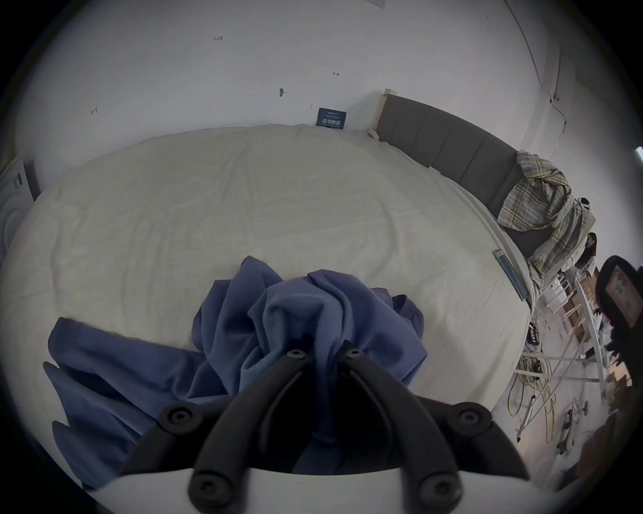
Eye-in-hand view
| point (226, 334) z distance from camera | 11.7 cm |
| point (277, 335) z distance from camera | 9.7 cm |
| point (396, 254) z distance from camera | 28.7 cm |
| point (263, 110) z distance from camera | 72.3 cm |
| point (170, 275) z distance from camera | 17.6 cm |
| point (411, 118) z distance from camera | 71.5 cm |
